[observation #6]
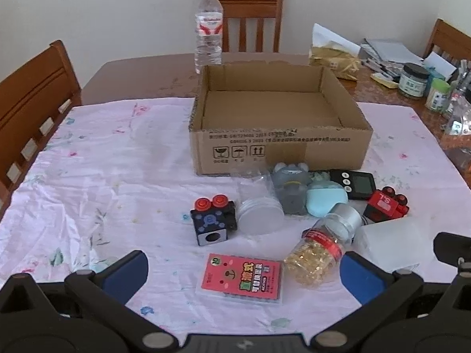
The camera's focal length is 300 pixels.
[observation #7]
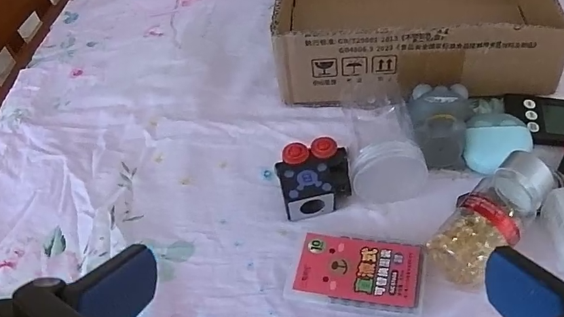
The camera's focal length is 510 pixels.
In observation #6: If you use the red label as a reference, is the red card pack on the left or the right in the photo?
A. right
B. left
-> B.
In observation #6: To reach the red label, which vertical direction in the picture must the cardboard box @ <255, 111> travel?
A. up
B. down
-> B.
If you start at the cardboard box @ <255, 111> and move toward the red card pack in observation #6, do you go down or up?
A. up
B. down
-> B.
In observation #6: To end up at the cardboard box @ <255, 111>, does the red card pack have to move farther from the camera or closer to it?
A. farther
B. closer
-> A.
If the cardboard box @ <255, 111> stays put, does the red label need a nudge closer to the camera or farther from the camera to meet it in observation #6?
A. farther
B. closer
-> A.
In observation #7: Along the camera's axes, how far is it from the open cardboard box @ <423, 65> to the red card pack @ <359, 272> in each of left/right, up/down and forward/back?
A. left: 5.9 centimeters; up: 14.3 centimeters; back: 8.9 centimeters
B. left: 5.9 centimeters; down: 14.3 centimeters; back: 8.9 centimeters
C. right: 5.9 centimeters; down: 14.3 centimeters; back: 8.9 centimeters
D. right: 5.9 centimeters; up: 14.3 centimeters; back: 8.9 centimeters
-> B.
